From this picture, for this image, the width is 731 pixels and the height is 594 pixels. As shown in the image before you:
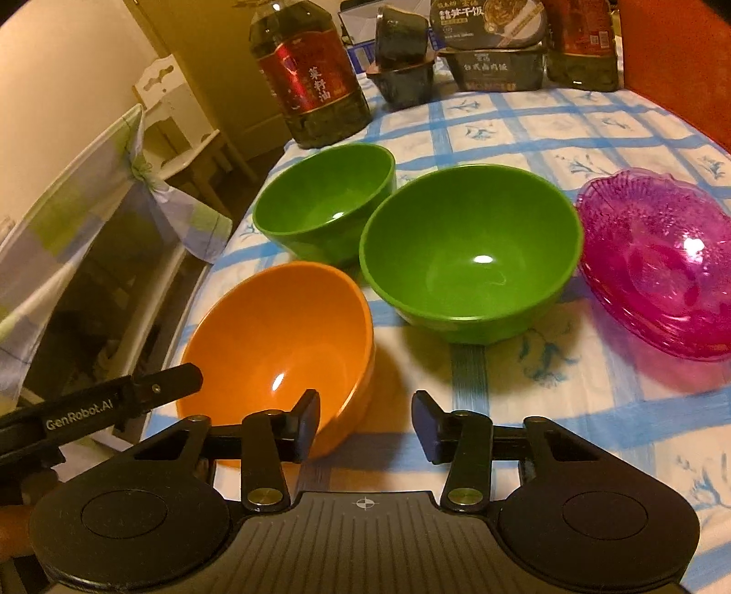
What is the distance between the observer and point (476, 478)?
62 mm

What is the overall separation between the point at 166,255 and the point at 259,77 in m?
1.39

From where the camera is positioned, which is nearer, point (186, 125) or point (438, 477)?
point (438, 477)

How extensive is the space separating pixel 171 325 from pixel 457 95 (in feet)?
2.87

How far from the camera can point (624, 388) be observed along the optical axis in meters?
0.18

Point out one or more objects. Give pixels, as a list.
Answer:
- pink plates [658, 265]

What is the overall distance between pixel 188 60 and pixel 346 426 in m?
1.89

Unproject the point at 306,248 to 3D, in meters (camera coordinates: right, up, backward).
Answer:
(-0.052, 0.059, -0.294)

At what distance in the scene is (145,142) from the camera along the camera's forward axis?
4.257 ft

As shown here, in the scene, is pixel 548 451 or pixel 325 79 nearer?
pixel 548 451

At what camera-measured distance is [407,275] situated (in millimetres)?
255

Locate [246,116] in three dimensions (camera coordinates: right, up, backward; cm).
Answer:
(-74.3, 125.0, -178.3)

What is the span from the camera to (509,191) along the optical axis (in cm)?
23.4

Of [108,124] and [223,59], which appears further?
[223,59]

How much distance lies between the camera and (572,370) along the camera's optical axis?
7.94 inches

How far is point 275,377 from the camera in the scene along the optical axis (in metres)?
0.27

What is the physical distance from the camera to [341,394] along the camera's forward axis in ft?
0.80

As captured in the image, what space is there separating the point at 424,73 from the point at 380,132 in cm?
15.0
